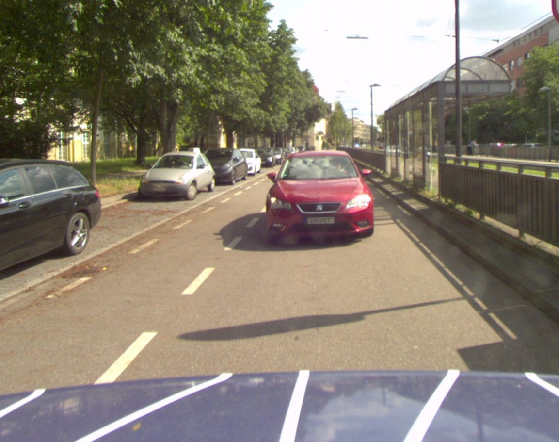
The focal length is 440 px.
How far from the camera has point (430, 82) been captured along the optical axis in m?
11.5

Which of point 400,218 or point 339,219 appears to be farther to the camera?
point 400,218

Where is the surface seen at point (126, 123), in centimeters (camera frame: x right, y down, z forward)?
(-1182, -764, 3425)

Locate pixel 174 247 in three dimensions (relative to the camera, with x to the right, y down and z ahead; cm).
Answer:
(-182, 41, 805)

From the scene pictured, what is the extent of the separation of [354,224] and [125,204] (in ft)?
27.4

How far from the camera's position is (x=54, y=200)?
21.0 feet

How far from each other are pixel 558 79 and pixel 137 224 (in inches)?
1749

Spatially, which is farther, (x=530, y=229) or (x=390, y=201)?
(x=390, y=201)

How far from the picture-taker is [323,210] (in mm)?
6663

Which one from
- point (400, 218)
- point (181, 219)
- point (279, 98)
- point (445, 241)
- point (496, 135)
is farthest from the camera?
point (496, 135)

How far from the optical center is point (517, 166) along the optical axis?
25518 millimetres

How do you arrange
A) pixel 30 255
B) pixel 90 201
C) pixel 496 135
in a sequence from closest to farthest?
1. pixel 30 255
2. pixel 90 201
3. pixel 496 135

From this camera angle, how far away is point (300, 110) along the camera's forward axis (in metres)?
62.4

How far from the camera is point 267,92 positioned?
36.5 meters

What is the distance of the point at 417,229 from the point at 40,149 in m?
30.1

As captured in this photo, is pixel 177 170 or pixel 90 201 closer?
pixel 90 201

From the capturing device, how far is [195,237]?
884 cm

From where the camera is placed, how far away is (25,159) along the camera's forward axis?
30152 mm

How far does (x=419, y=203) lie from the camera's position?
10.7m

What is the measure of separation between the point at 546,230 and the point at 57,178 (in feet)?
21.8

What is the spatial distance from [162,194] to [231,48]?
9332 millimetres

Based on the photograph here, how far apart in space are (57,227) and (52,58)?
29.2ft

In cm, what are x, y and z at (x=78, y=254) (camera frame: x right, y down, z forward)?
(-306, 46, 712)
